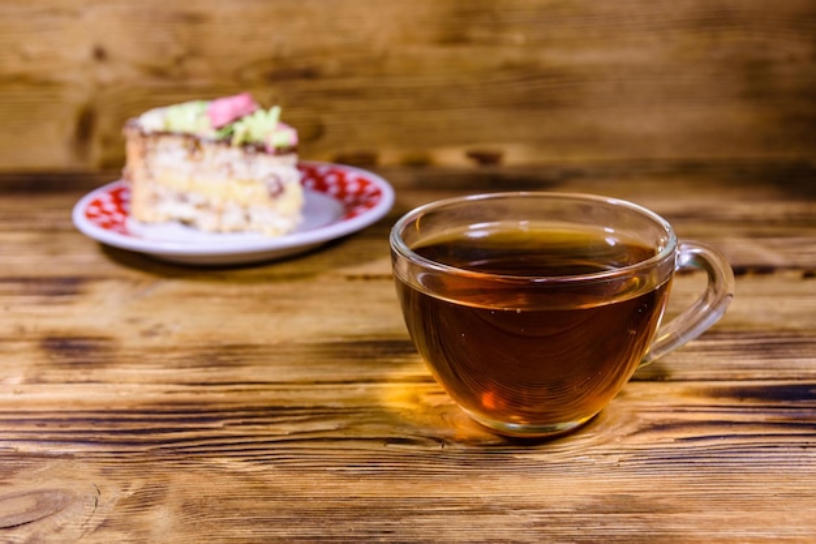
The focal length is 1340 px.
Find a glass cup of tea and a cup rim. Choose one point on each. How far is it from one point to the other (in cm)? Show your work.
Glass cup of tea: pixel (544, 302), depth ≈ 45.7 cm
Cup rim: pixel (532, 279), depth ≈ 45.2 cm
Offset across the image ≈ 0.9 cm
Depth offset = 45.7 − 45.2 = 0.5 cm
Total distance = √(offset across the image² + depth offset²) = √(0.9² + 0.5²) = 1.0 cm
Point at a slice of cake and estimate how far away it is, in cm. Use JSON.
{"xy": [214, 167], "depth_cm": 68.9}
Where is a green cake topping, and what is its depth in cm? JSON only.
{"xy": [224, 121], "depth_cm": 68.2}
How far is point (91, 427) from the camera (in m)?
0.50
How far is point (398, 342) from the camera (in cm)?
55.7
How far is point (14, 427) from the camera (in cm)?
50.2
